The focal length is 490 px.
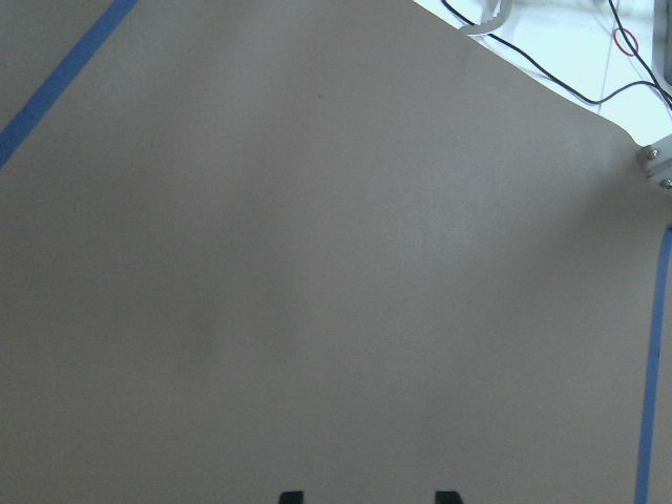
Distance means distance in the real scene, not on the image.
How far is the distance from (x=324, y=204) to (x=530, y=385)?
0.163 metres

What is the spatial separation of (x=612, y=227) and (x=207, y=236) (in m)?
0.287

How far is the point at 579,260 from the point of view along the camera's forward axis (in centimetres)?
33.4

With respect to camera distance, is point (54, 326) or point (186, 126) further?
point (186, 126)

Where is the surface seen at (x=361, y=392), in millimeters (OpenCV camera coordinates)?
(13, 71, 253)

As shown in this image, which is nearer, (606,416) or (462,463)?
(462,463)

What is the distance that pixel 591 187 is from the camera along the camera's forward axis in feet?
1.180

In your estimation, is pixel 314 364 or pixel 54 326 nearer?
pixel 54 326

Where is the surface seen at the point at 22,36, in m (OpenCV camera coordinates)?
(-0.160, -0.112, 0.248)

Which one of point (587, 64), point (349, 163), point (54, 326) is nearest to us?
point (54, 326)

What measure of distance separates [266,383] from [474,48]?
28.3cm

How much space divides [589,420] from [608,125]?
0.754 feet

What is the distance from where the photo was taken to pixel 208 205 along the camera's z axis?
0.838 ft

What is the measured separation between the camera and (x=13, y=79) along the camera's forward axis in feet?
0.788

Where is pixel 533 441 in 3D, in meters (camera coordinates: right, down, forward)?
(0.113, 0.107, 0.279)

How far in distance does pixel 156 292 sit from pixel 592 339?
0.268 metres

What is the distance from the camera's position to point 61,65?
250mm

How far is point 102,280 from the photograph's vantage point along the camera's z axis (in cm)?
22.7

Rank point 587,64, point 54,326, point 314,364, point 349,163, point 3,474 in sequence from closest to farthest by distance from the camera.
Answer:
point 3,474
point 54,326
point 314,364
point 349,163
point 587,64

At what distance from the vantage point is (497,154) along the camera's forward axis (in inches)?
13.27

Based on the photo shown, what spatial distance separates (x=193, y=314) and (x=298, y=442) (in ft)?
0.262

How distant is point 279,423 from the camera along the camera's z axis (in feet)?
0.770

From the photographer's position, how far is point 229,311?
0.798 ft
